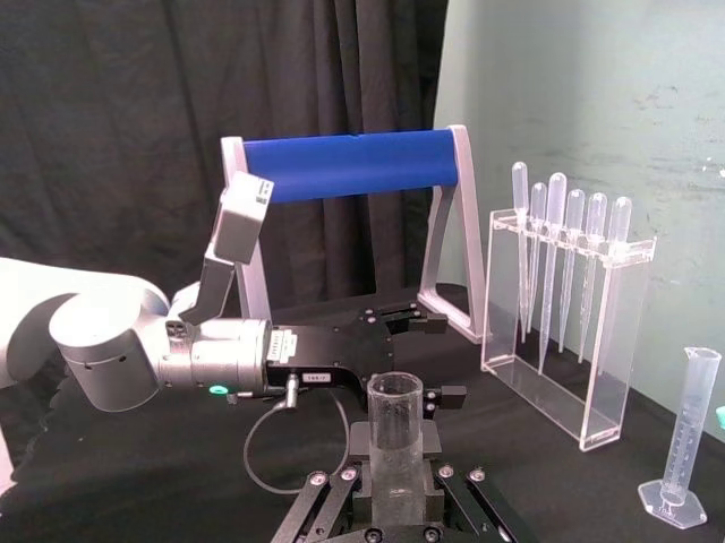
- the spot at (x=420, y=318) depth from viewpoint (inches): 15.3
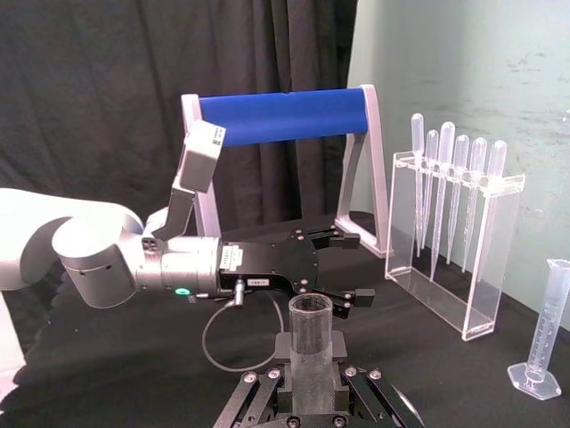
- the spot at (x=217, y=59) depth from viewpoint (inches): 40.9
